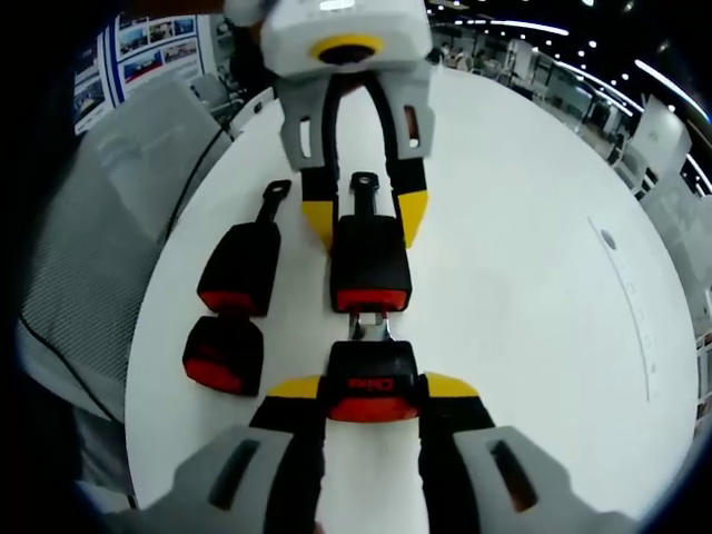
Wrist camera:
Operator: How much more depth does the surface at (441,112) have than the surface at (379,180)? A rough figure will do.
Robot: Around 15 centimeters
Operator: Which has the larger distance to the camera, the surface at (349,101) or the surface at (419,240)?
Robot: The surface at (349,101)
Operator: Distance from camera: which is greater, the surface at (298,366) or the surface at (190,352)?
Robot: The surface at (298,366)
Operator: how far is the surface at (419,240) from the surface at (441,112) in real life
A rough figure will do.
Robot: Around 38 centimeters
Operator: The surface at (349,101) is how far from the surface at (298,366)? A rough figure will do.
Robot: Around 51 centimeters
